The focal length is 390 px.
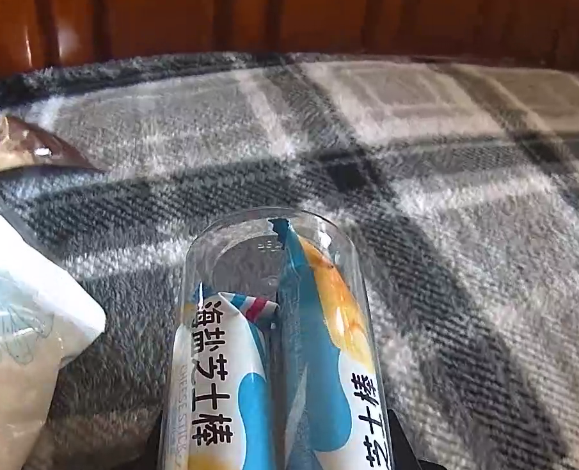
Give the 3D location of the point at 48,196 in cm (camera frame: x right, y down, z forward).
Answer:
(-15.7, -2.9, 23.4)

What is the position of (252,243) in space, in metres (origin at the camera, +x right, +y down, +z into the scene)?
(-0.010, 0.002, 0.115)

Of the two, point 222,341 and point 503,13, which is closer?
point 222,341

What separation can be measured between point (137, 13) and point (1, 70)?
13.5cm

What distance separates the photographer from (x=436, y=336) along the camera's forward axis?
7.39 inches

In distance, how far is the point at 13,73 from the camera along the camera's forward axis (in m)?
0.290

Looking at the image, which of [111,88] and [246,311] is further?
[111,88]

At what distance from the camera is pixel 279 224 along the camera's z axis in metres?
0.117

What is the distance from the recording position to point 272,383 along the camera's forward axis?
8.8cm

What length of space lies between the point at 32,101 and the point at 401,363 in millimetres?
362

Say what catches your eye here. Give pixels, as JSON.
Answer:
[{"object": "clear glass", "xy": [278, 405]}]

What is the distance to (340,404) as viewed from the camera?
0.262 feet

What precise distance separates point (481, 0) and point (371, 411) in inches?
19.68

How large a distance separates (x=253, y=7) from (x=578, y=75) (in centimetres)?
54.0

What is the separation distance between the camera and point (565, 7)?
0.429 m

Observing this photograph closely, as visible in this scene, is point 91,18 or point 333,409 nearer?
point 333,409

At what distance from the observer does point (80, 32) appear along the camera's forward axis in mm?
296

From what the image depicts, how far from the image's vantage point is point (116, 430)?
0.468 feet
